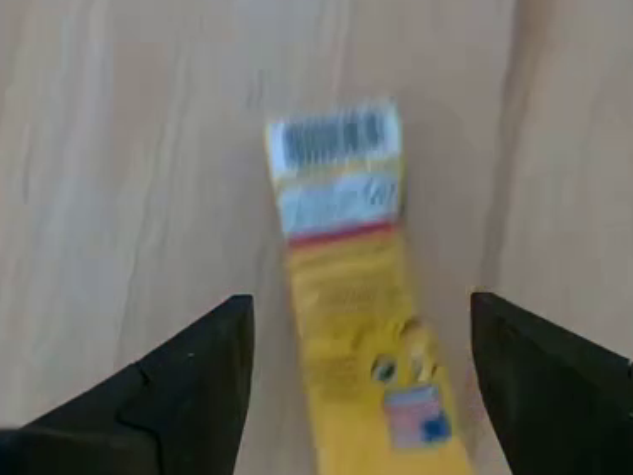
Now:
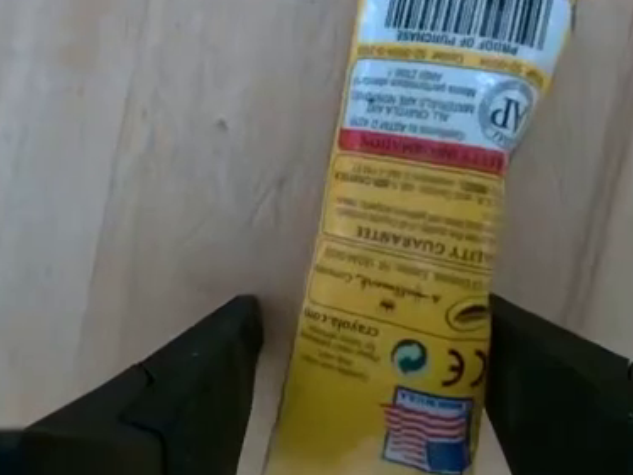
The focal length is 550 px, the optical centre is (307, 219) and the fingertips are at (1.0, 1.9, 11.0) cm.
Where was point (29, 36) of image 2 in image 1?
[74, 167]
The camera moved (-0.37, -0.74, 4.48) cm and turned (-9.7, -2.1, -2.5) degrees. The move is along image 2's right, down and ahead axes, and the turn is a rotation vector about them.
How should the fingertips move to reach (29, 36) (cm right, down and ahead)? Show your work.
Same point in image 1: (74, 167)
Lens distortion: small
Without the rotation = (74, 167) rotated by (9.7, 2.1, 2.5) degrees = (95, 62)
Parallax in x = 95 - 29 = 66 px
Pixels from centre = 95 - 307 = -212 px
Depth = (focal length * move right - pixels from centre * move ahead) / parallax = (550 * (-0.37) - (-212) * 4.48) / 66 = (-203.5 - (-949.76)) / 66 = 746.26 / 66 = 11.3 cm
Right of the camera = (x - centre x) * depth / focal length = (29 - 307) * 11.3 / 550 = -5.7 cm
Down from the camera = (y - centre y) * depth / focal length = (36 - 219) * 11.3 / 550 = -3.8 cm
Offset = (right, down, depth) - fingertips = (-5.7, -3.8, 11.3) - (1.0, 1.9, 11.0) = (-6.7, -5.7, 0.3) cm
Would closing now pinch that exact spot? no
